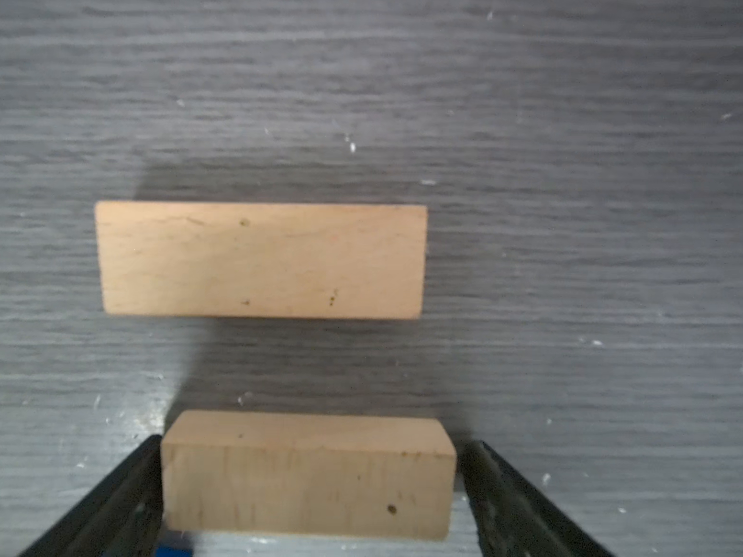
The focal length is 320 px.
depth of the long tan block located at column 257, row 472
about 77 mm
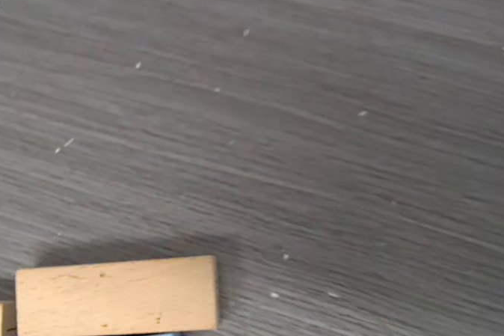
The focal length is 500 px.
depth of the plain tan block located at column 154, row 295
about 180 mm
